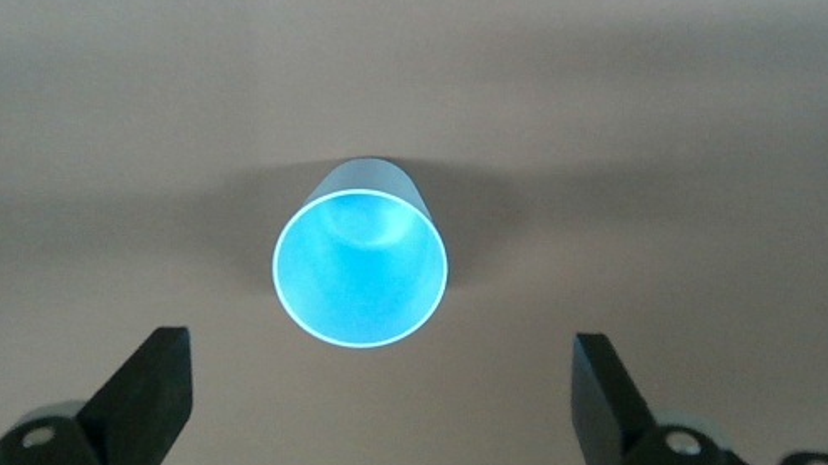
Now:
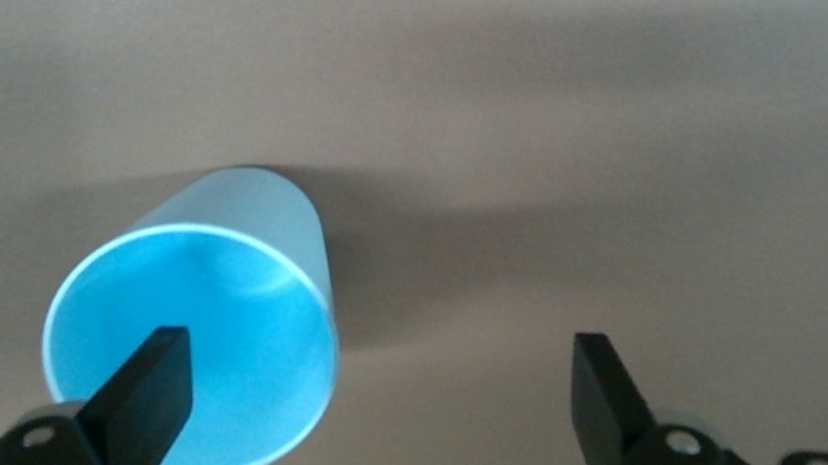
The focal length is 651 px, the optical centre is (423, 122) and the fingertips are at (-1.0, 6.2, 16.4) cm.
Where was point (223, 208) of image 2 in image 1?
[367, 179]
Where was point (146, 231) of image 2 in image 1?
[325, 197]
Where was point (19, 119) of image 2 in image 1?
[219, 114]
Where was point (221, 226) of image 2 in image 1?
[373, 189]
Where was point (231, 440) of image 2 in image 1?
[374, 327]
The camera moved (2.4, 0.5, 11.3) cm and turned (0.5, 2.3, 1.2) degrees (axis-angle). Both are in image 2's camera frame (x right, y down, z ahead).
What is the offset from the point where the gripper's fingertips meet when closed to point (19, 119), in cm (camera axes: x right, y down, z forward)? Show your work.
Match in image 1: (219, 114)
Lens distortion: small
With the camera's turn undone = (219, 114) rotated by (-0.5, -2.3, -1.2) degrees = (190, 124)
Parallax in x = 190 − 19 = 171 px
Pixels from centre = 190 − 423 = -233 px
Depth = (focal length × move right − pixels from centre × move ahead) / parallax = (651 × 2.4 − (-233) × 11.3) / 171 = (1562.4 − (-2632.9)) / 171 = 4195.3 / 171 = 24.5 cm
Right of the camera ≈ -15.4 cm
Down from the camera ≈ -0.1 cm
Offset = (right, down, depth) − fingertips = (-15.4, -0.1, 24.5) − (-1.0, 6.2, 16.4) = (-14.4, -6.3, 8.1) cm
Is that point where the fingertips would close? no
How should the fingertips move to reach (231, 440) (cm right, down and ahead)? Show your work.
Match in image 1: (374, 327)
Lens distortion: small
With the camera's turn undone = (374, 327) rotated by (-0.5, -2.3, -1.2) degrees = (352, 335)
Parallax in x = 352 − 231 = 121 px
Pixels from centre = 352 − 423 = -71 px
Depth = (focal length × move right − pixels from centre × move ahead) / parallax = (651 × 2.4 − (-71) × 11.3) / 121 = (1562.4 − (-802.3)) / 121 = 2364.7 / 121 = 19.5 cm
Right of the camera = (x − centre x) × depth / focal length = (231 − 423) × 19.5 / 651 = -5.8 cm
Down from the camera = (y − centre y) × depth / focal length = (440 − 122) × 19.5 / 651 = 9.5 cm
Offset = (right, down, depth) − fingertips = (-5.8, 9.5, 19.5) − (-1.0, 6.2, 16.4) = (-4.8, 3.3, 3.1) cm
Is that point where the fingertips would close? no
